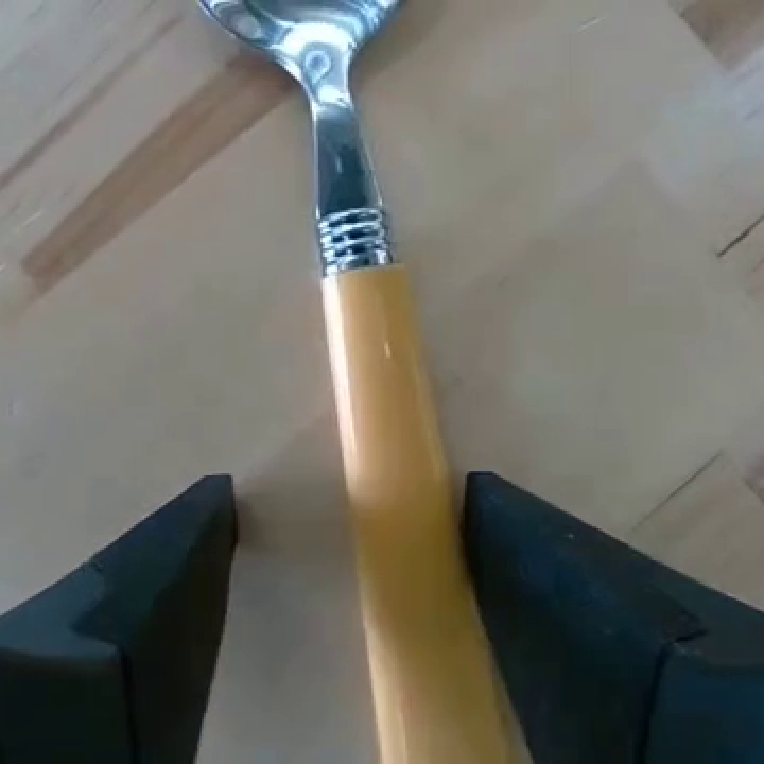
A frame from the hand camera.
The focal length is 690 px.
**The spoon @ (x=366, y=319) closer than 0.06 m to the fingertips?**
Yes

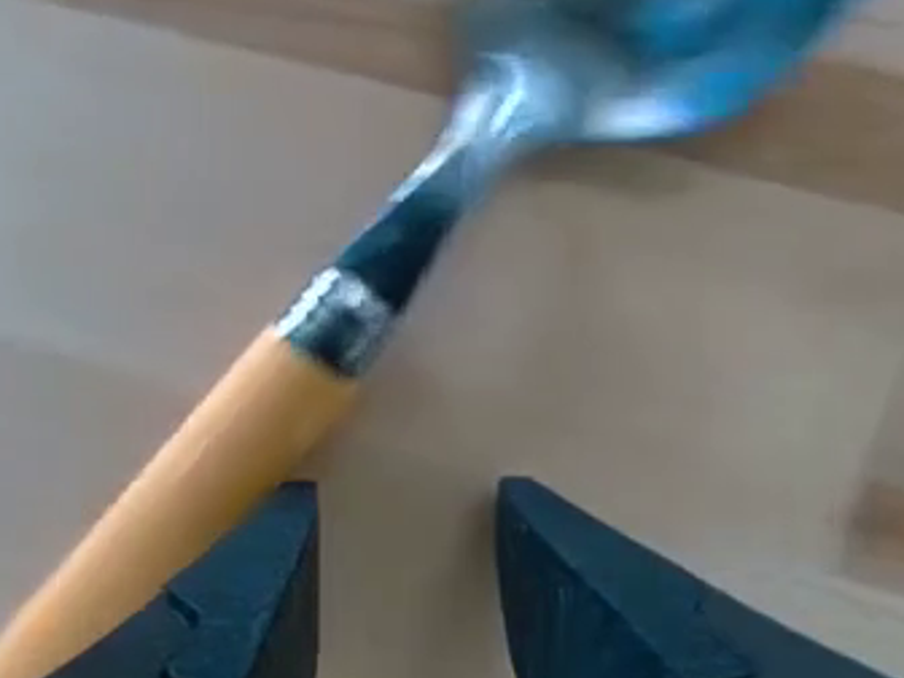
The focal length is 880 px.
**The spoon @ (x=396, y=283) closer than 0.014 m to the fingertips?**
No

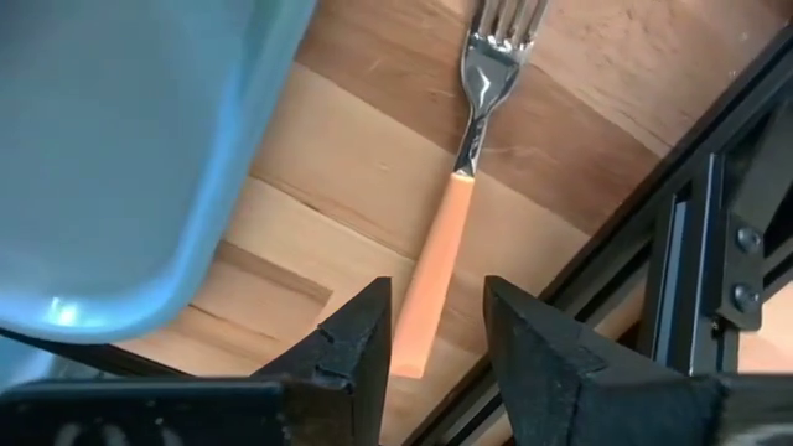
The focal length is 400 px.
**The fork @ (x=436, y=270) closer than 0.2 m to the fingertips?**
Yes

